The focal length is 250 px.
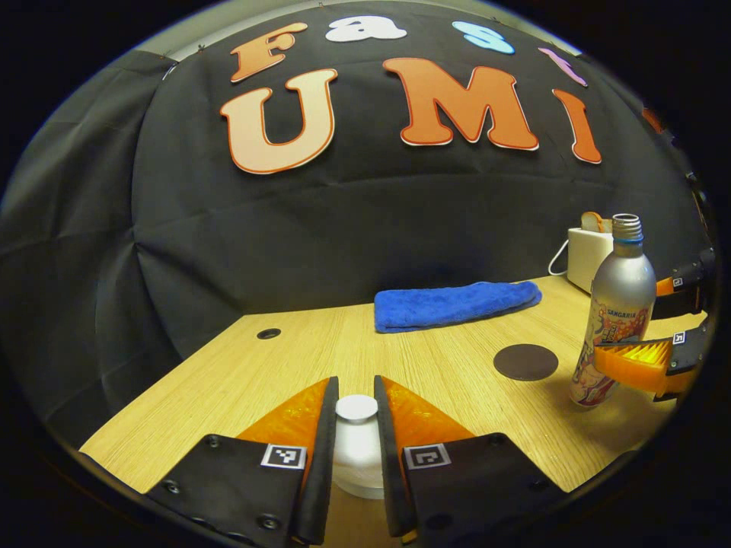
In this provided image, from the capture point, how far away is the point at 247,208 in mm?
510

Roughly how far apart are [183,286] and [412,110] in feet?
2.51

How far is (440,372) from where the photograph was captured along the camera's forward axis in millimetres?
303

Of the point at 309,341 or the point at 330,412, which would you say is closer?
the point at 330,412

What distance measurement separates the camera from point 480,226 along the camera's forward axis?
52.5 cm

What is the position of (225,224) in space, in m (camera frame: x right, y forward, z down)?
(-0.342, 0.514, -0.141)

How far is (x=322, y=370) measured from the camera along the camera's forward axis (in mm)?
348

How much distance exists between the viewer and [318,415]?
0.10 m

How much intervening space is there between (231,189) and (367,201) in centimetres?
32.8

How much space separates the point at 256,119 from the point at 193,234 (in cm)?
37.0

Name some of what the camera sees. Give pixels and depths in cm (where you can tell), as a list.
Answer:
- dark round coaster (525, 361): 26.9 cm
- pale wooden tabletop (290, 365): 36.5 cm
- bottle (612, 309)
- folded blue towel (457, 304): 47.3 cm
- white teacup lid (355, 438): 8.5 cm

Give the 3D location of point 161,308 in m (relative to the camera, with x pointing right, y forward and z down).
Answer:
(-0.592, 0.517, 0.112)

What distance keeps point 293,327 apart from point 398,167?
0.47 m

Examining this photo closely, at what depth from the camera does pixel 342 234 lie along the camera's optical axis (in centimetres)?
54.6

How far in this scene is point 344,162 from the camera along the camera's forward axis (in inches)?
18.99

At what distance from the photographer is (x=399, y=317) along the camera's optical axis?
1.533 ft

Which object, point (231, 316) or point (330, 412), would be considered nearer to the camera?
point (330, 412)
